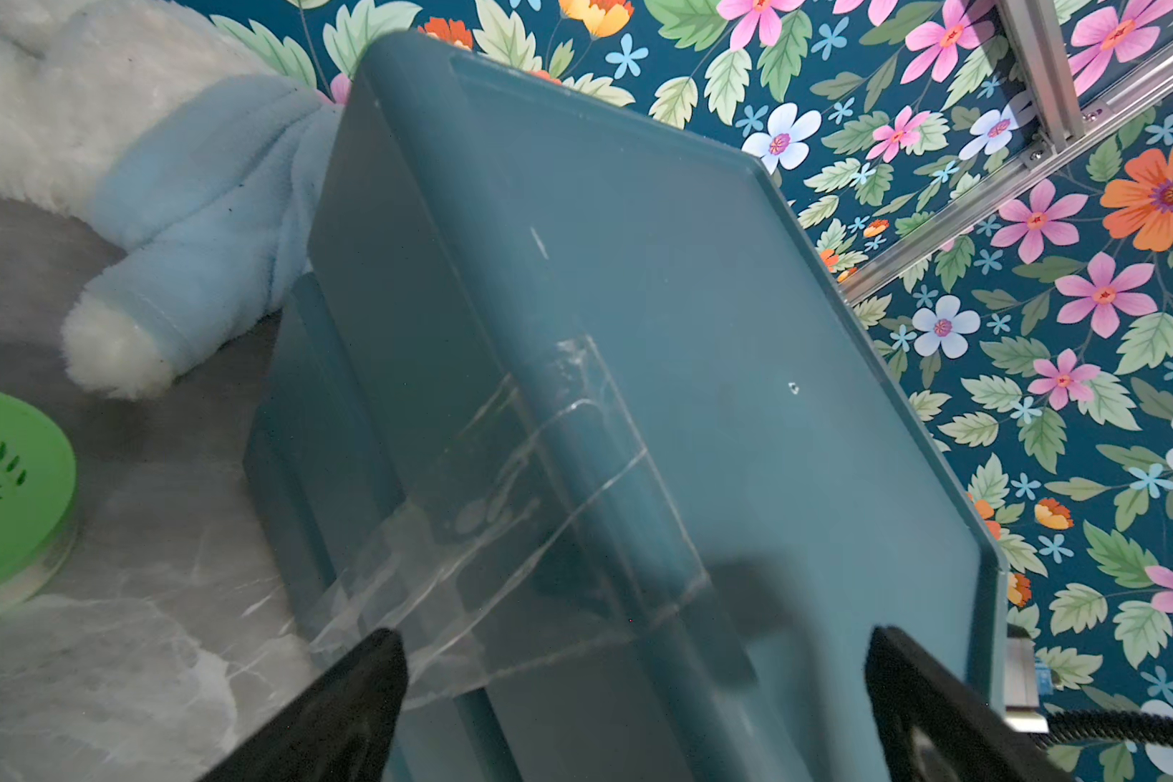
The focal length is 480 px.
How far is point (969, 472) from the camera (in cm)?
69.1
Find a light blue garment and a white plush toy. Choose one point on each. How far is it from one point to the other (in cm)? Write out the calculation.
Light blue garment: pixel (208, 195), depth ≈ 20.9 cm
White plush toy: pixel (146, 130), depth ≈ 20.0 cm
Difference in the image plane ≈ 2.9 cm
Depth difference = 20.9 - 20.0 = 0.9 cm
Straight-line distance = √(difference in the image plane² + depth difference²) = √(2.9² + 0.9²) = 3.0 cm
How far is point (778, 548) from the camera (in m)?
0.120
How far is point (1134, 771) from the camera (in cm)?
55.2
